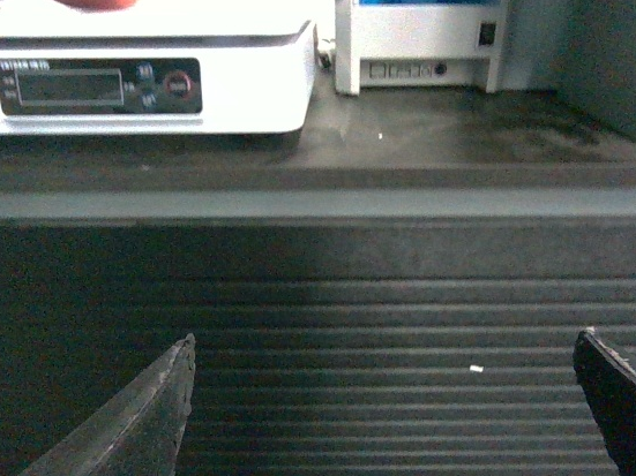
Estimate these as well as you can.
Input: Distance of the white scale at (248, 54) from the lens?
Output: 298 mm.
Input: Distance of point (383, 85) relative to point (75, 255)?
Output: 347 mm.
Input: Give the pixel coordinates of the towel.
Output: Towel not visible.
